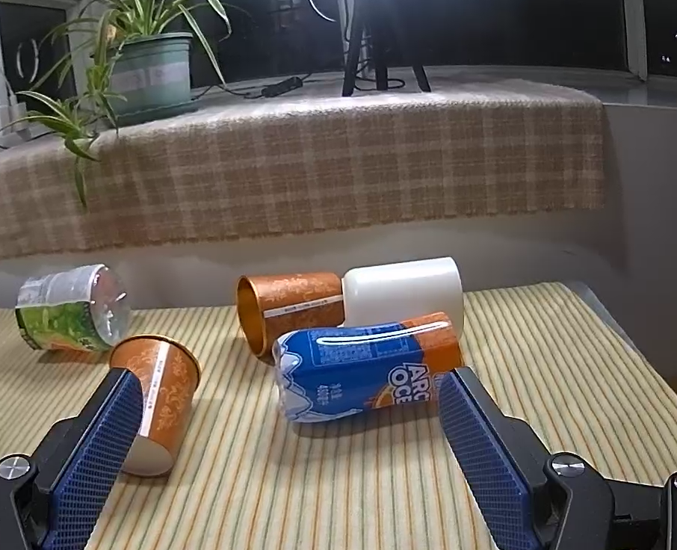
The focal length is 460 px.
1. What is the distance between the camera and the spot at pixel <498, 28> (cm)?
Looks like 110.9 centimetres.
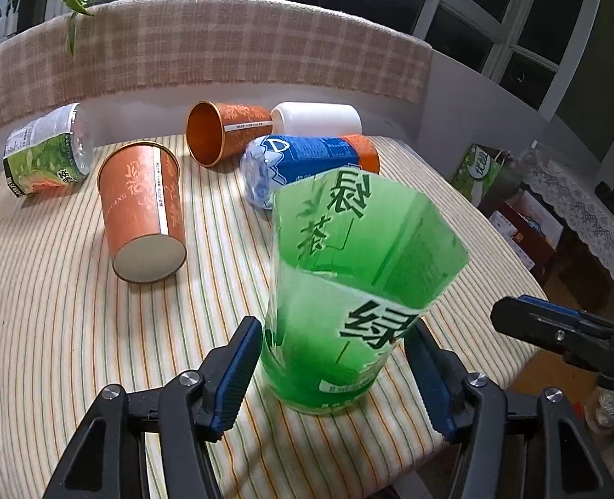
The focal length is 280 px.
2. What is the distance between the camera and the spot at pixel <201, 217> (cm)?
Looks like 23.7 centimetres.
